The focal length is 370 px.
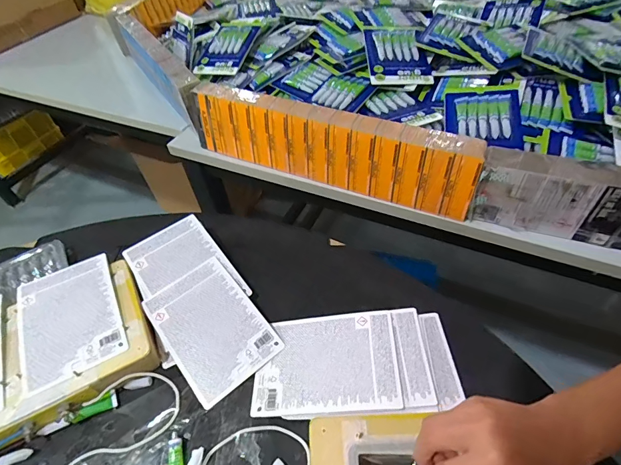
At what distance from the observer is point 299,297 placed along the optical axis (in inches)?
20.02

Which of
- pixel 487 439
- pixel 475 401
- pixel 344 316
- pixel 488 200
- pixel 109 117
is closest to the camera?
pixel 487 439

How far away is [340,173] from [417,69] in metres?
0.26

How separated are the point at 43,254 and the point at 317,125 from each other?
1.550 ft

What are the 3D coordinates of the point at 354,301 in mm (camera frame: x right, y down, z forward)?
(58, 90, 489)

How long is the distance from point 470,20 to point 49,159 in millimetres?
2279

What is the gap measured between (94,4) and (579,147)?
163.3 cm

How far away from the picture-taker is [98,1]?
1.38 metres

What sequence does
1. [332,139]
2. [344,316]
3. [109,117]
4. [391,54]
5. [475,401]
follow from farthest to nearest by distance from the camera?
1. [109,117]
2. [391,54]
3. [332,139]
4. [344,316]
5. [475,401]

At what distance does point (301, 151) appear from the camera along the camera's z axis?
25.42 inches

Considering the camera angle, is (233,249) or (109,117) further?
(109,117)

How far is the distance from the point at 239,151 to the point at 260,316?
0.36 meters

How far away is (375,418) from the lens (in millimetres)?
380

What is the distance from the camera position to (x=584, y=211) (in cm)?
50.1

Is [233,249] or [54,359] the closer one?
[54,359]

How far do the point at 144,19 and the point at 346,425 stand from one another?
3.981ft

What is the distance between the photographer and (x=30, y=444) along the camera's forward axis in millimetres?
405

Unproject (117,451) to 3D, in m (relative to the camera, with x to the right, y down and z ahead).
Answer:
(-0.208, 0.236, 0.400)

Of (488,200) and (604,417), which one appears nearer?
(604,417)

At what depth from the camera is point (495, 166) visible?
0.50m

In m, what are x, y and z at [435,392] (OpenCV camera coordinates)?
(0.136, 0.174, 0.405)

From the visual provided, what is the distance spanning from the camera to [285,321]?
488mm

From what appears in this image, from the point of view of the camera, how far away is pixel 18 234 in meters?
1.74
